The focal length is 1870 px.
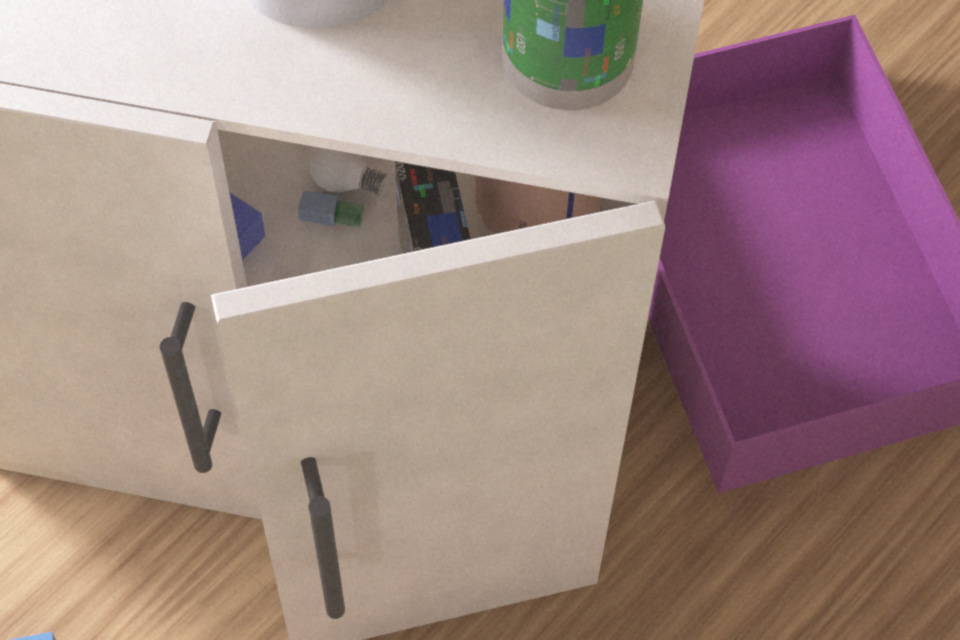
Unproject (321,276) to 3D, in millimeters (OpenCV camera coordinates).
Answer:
(-69, -19, 812)

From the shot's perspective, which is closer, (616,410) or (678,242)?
(616,410)

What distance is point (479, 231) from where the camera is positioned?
1.08m

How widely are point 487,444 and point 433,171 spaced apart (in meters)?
0.15

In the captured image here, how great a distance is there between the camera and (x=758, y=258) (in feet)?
4.38

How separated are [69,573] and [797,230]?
561 mm

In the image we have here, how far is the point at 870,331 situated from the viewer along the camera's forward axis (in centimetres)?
130.8

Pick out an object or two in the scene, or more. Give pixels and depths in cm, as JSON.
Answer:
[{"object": "bulb", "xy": [346, 172], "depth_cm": 106.9}]

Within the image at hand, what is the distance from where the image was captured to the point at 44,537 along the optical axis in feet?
4.03

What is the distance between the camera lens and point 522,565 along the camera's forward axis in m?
1.15

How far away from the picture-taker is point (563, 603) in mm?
1211

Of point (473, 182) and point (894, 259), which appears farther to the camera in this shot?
point (894, 259)

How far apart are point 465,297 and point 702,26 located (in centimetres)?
66.2

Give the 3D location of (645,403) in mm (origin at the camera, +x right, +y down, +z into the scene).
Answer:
(113, 57, 1282)

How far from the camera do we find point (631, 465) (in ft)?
4.13

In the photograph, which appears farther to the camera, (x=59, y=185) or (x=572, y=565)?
(x=572, y=565)

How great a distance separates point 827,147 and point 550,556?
16.40 inches

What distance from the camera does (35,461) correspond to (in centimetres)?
122.5
